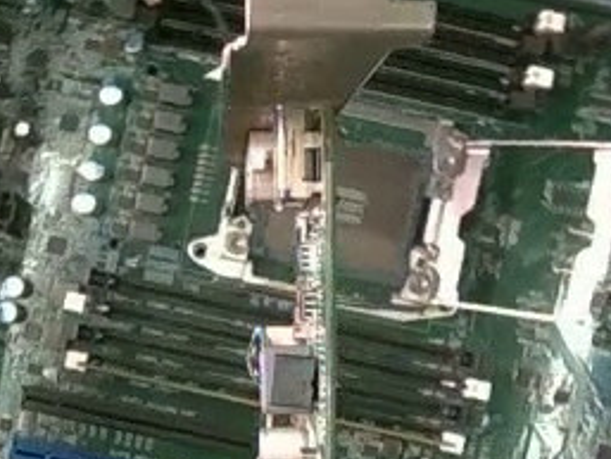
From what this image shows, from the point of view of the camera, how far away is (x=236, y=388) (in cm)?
34.1

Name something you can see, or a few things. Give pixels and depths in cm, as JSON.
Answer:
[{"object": "CPU socket", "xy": [419, 219], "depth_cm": 35.5}, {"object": "gpu", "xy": [307, 32], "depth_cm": 12.1}]

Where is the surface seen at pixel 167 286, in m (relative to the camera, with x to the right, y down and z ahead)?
(-0.051, 0.021, 0.343)

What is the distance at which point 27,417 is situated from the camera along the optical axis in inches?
13.25

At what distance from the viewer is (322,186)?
147mm

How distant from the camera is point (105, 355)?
1.106ft

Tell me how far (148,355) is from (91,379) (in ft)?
0.07

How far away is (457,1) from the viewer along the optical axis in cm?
36.7

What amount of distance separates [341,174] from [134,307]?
0.09 meters

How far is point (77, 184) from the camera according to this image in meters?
0.35

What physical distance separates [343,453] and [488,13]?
171 millimetres

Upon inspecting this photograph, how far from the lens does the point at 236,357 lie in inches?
13.52

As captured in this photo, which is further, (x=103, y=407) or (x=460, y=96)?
(x=460, y=96)

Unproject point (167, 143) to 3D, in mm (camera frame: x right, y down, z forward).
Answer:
(-51, -31, 347)

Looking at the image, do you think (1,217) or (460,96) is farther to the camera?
(460,96)

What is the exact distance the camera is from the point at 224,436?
339mm

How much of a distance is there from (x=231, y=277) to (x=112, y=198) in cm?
5.3
